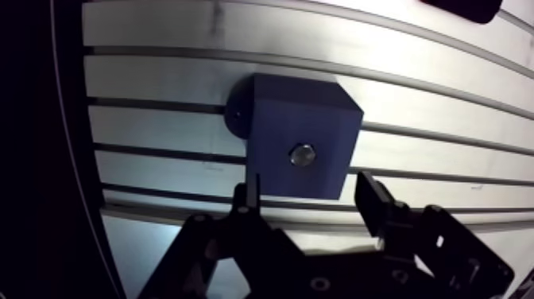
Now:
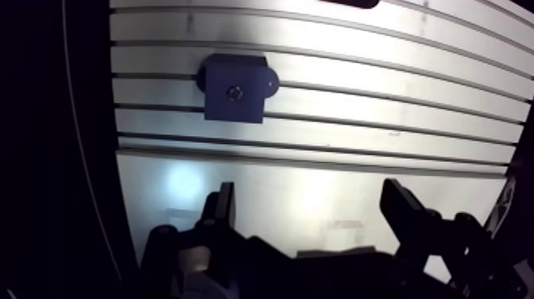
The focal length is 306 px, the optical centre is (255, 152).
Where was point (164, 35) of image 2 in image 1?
[171, 39]
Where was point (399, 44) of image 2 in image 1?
[501, 75]
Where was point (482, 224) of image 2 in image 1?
[531, 270]
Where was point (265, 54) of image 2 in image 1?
[337, 79]
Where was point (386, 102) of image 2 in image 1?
[476, 150]
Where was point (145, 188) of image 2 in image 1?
[144, 257]
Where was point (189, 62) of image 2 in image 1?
[213, 85]
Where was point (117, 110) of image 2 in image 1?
[98, 154]
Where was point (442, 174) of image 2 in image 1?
[510, 227]
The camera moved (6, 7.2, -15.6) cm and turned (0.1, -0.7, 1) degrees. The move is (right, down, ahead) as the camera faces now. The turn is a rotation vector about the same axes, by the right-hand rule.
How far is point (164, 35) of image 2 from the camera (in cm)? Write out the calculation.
Same point in image 1: (171, 39)
Lens distortion: too large to triangulate
Depth ≈ 39.8 cm
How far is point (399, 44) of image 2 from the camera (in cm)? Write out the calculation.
Same point in image 1: (501, 75)
Lens distortion: too large to triangulate
Depth ≈ 40.3 cm
